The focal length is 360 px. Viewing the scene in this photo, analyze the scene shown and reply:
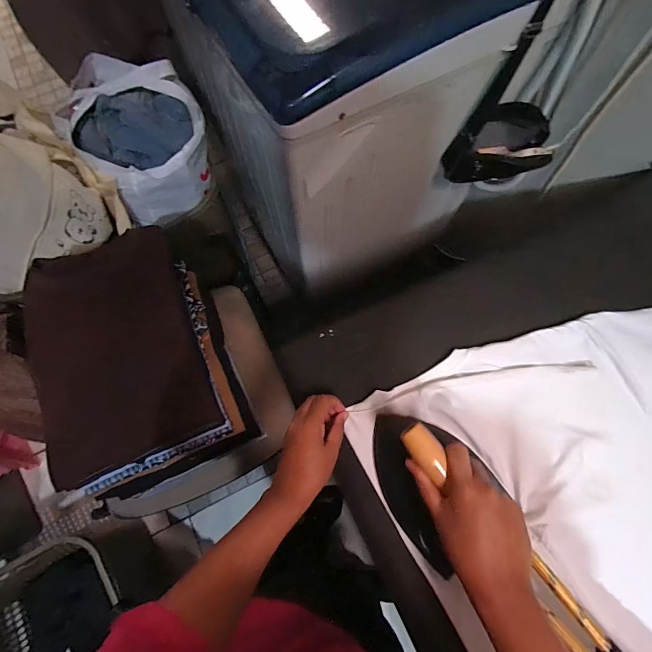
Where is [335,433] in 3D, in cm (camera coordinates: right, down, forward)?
(1.2, 13.6, 45.6)

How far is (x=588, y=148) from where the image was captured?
26.90 inches

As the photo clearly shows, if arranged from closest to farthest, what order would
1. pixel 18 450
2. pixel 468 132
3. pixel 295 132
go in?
pixel 295 132 → pixel 468 132 → pixel 18 450

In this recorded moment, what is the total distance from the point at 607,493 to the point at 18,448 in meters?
1.456

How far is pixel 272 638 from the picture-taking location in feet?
1.343

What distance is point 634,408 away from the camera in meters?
0.479

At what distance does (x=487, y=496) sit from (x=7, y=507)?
4.974 feet

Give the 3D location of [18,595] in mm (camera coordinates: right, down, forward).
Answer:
(-892, 784, 1048)

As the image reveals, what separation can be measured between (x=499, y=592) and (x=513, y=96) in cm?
74.4

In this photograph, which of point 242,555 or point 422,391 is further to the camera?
point 422,391

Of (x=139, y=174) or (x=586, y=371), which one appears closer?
(x=586, y=371)

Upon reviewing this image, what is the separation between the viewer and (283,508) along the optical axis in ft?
1.327

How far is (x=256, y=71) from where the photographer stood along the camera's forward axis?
0.438 metres

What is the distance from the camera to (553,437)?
0.471 m

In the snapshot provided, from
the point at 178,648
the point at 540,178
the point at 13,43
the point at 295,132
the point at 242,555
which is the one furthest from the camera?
the point at 13,43

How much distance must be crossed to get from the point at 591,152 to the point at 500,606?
30.26 inches

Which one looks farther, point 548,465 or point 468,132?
point 468,132

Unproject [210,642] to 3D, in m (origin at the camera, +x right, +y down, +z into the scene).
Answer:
(-0.103, 0.284, 0.325)

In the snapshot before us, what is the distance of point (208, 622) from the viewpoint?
33.0cm

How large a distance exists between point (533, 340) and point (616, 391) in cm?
12.0

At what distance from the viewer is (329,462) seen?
1.425 ft

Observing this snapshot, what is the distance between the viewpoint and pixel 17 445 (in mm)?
1092

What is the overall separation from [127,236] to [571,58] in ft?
2.689
